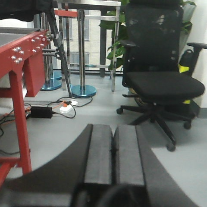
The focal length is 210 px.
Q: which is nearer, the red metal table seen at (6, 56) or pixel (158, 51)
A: red metal table seen at (6, 56)
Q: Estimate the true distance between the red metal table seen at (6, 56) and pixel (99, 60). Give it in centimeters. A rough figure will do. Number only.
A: 214
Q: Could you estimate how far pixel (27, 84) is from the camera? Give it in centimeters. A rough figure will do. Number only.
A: 120
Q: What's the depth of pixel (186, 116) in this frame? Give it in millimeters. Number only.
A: 1913
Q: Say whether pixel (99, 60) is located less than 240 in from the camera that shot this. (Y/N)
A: Y
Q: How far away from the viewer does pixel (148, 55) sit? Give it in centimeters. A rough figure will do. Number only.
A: 170
